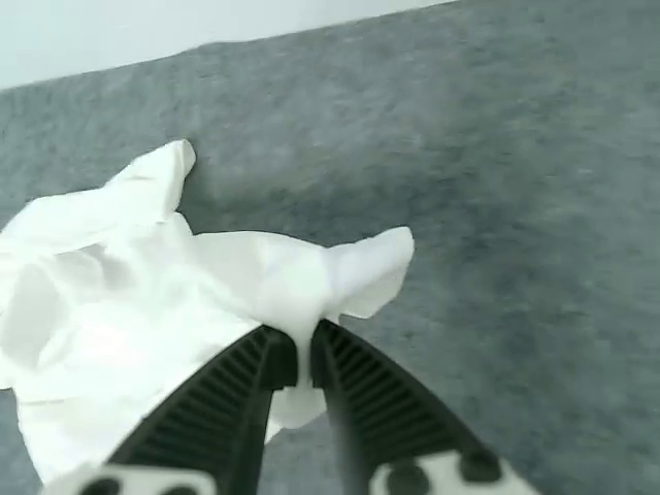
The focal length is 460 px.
how far away is the white shirt located at (113, 298) from the camera in this shot 208 millimetres
how far is it point (495, 172) to the white shirt located at (113, 298) 227 millimetres
please estimate depth for point (506, 414) 257 millimetres
